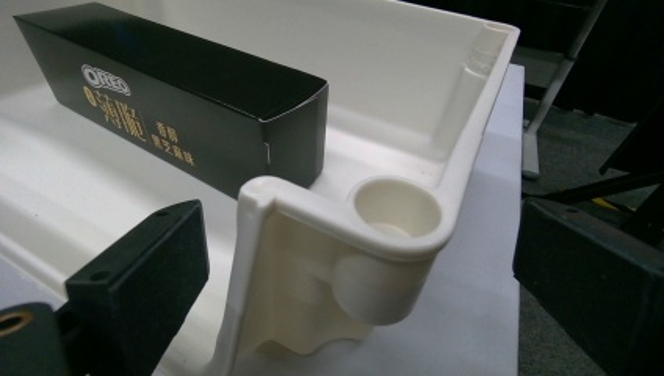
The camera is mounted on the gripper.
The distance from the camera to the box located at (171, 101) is 15.4cm.
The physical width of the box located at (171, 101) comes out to 6.8cm.
